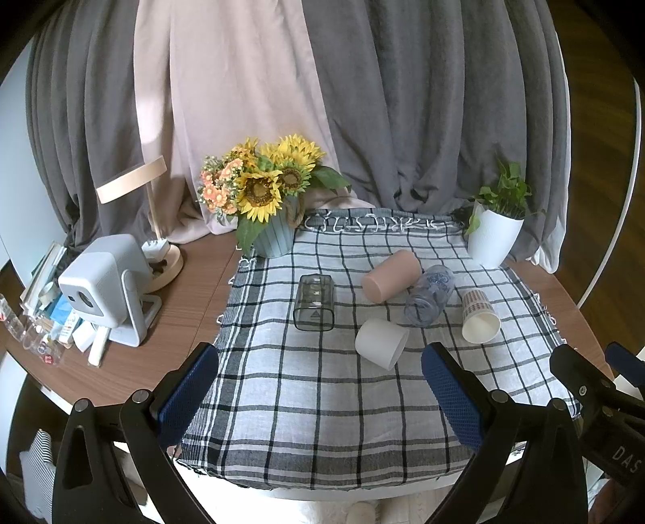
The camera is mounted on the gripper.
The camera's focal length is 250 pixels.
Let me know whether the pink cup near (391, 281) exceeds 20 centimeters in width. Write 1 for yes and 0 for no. 0
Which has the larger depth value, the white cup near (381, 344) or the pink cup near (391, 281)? the pink cup
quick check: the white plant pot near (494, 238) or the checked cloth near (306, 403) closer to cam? the checked cloth
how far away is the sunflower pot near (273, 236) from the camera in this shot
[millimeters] around 545 millimeters
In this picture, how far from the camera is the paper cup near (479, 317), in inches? around 13.6 inches
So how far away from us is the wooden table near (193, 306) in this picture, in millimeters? around 473 millimeters
